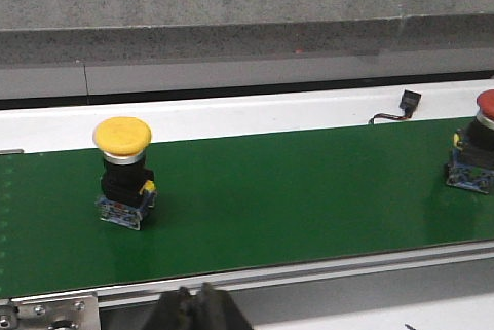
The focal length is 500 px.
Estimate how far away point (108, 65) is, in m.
0.572
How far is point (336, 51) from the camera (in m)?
0.612
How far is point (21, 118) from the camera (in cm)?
57.1
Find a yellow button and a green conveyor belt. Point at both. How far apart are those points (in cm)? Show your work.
Yellow button: at (123, 137), depth ~ 32.3 cm
Green conveyor belt: at (4, 225), depth ~ 36.0 cm
Difference in the image plane ~ 10.7 cm
Depth difference = 36.0 - 32.3 = 3.7 cm
Straight-line distance = sqrt(difference in the image plane**2 + depth difference**2) = sqrt(10.7**2 + 3.7**2) = 11.3 cm
